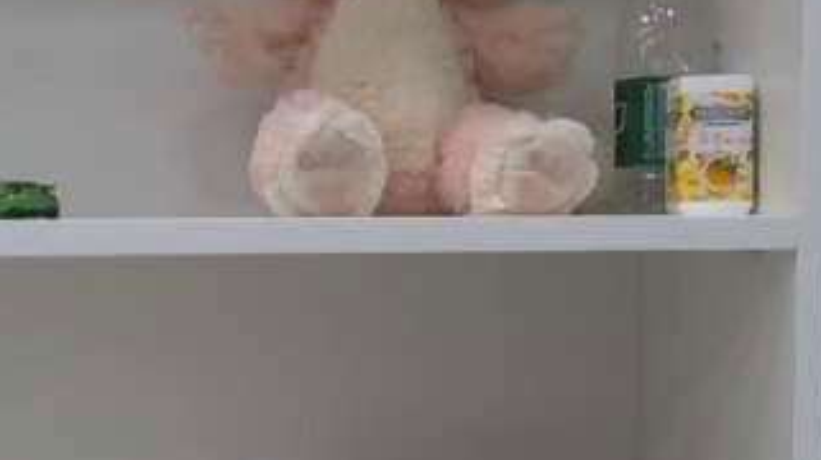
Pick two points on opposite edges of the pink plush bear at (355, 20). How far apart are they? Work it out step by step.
Physical size: about 24.2 cm
Edge pixels: (193, 20), (574, 20)
Apparent size = 574 - 193 = 381 px
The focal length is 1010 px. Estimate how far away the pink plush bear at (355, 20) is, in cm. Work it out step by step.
Depth = focal length * physical size / apparent size = 1010 * 24.2 / 381 = 64.2 cm
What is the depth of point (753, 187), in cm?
57.3
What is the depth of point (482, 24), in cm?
65.5
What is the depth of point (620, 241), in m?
0.520
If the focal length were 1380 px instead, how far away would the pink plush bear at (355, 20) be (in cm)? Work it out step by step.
Depth = focal length * physical size / apparent size = 1380 * 24.2 / 381 = 87.7 cm
